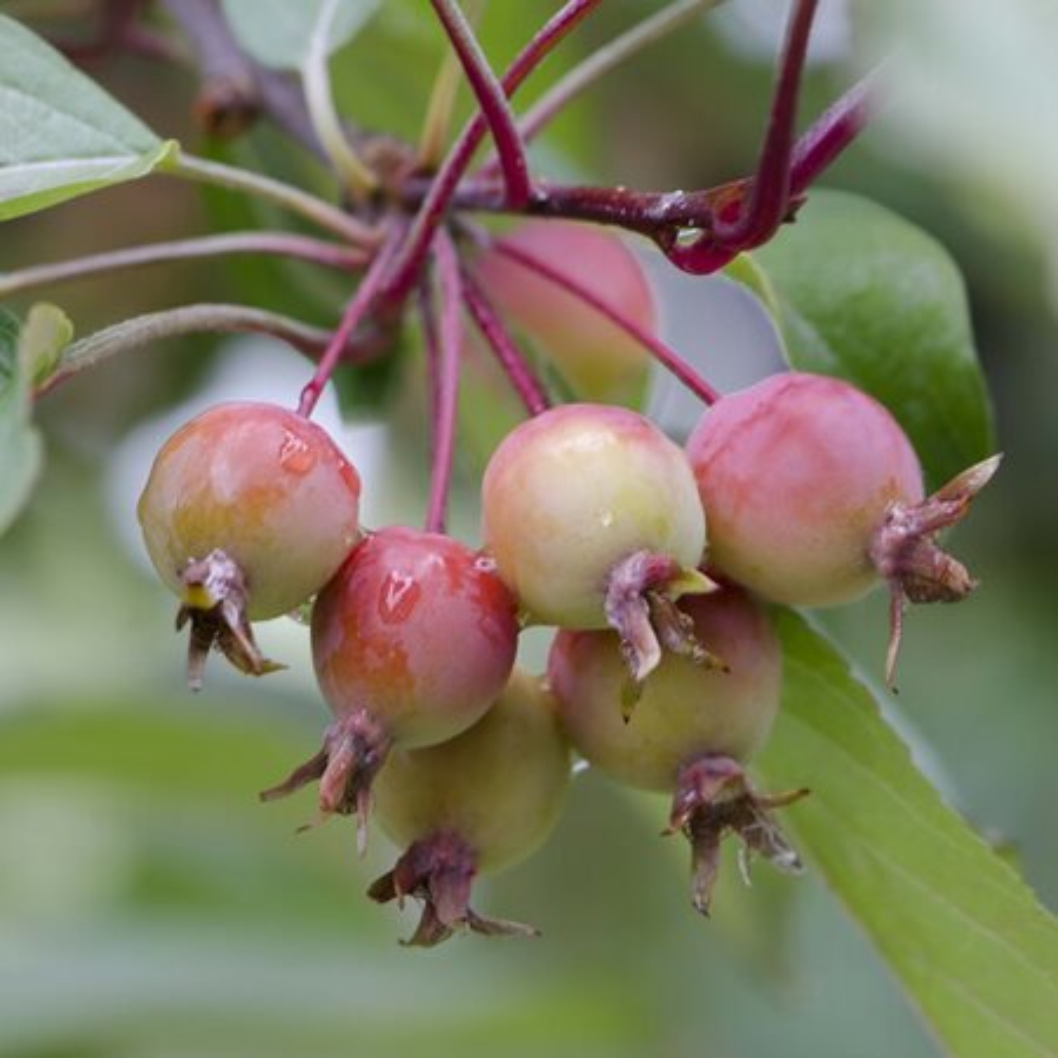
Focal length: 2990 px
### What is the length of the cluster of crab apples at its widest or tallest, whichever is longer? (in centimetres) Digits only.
5.0

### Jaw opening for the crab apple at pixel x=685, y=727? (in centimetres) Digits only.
1.3

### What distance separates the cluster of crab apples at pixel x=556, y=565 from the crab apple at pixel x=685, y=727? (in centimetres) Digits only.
1.6

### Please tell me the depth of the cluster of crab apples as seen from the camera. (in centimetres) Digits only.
18.7

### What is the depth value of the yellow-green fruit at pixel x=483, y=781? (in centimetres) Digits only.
19.9

